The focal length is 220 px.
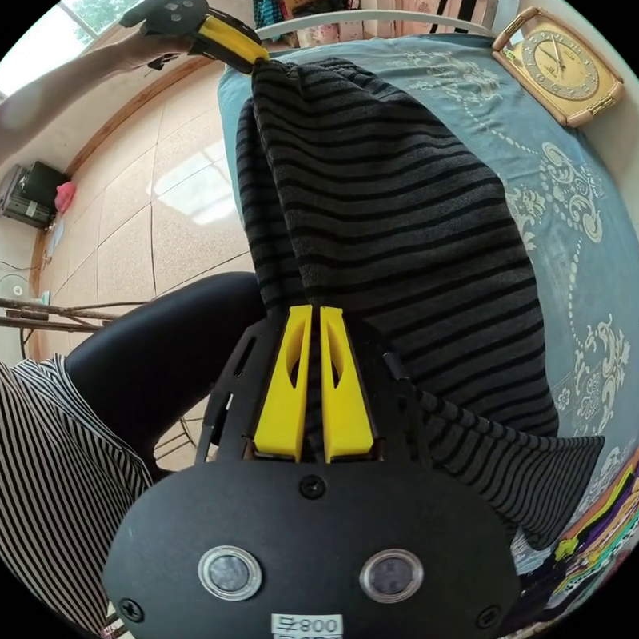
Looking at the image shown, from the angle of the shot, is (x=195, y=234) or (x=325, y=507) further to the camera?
(x=195, y=234)

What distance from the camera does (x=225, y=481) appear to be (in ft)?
0.144

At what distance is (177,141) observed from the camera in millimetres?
1052

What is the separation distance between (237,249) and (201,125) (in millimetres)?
1077

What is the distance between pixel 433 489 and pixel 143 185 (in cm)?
186.7

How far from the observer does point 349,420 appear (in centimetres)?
6.7

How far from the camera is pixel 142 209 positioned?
1.053 metres

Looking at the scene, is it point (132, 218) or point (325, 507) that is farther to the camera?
point (132, 218)

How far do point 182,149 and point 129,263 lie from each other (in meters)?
0.802

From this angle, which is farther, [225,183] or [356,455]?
[225,183]

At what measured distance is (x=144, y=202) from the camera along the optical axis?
1.056 meters

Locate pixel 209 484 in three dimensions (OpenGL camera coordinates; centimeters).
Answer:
(-2.7, -4.1, -4.3)

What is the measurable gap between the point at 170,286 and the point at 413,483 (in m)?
1.179

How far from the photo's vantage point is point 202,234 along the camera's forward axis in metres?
0.933

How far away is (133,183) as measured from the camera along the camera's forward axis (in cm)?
111.4

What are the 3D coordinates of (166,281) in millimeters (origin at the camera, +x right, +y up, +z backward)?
(-760, 184, -953)

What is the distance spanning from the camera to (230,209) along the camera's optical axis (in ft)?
2.998

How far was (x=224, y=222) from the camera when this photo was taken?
3.002ft

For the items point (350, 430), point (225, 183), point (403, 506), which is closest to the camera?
point (403, 506)

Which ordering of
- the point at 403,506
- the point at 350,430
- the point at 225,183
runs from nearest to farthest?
the point at 403,506, the point at 350,430, the point at 225,183

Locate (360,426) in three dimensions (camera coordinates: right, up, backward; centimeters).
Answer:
(1.3, -3.3, -6.5)

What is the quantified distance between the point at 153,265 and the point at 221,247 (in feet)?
1.532

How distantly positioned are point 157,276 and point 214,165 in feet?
2.176
